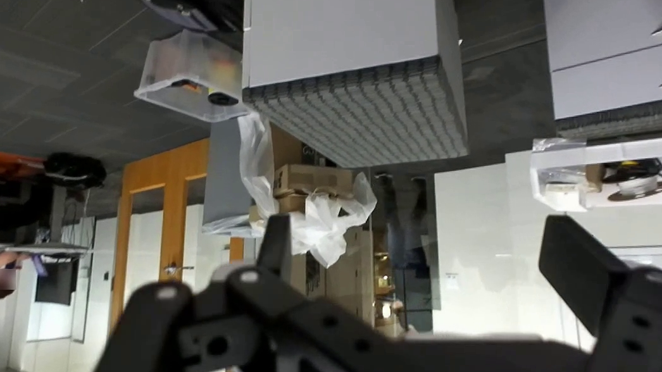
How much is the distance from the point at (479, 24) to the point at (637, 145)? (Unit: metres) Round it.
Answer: Approx. 0.8 meters.
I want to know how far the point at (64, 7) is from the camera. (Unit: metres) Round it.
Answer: Approx. 1.8 meters.
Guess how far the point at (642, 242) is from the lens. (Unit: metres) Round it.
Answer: Approx. 3.0 meters.
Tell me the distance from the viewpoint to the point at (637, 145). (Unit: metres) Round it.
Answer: Approx. 1.3 meters.
